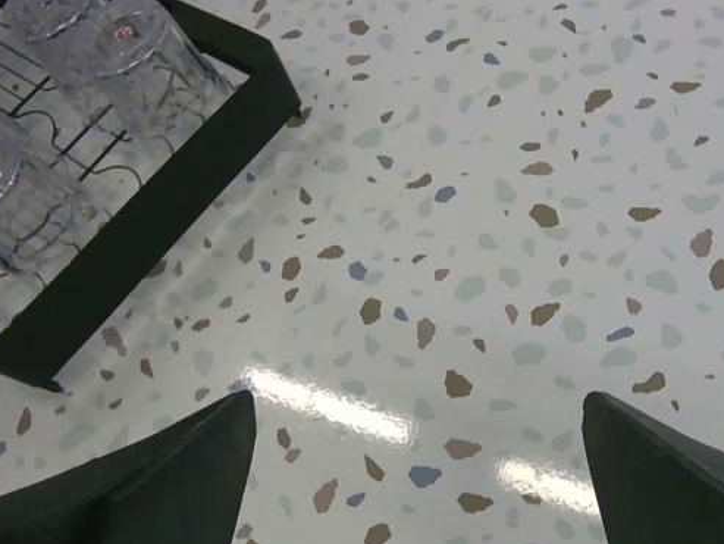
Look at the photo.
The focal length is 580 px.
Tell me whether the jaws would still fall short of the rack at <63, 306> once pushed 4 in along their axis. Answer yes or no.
yes
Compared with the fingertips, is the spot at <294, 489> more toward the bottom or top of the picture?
The spot at <294, 489> is closer to the bottom edge than the fingertips.
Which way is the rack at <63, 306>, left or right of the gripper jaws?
From what I can see, left.
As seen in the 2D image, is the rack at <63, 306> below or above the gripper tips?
In the 2D image, the rack at <63, 306> is above the gripper tips.
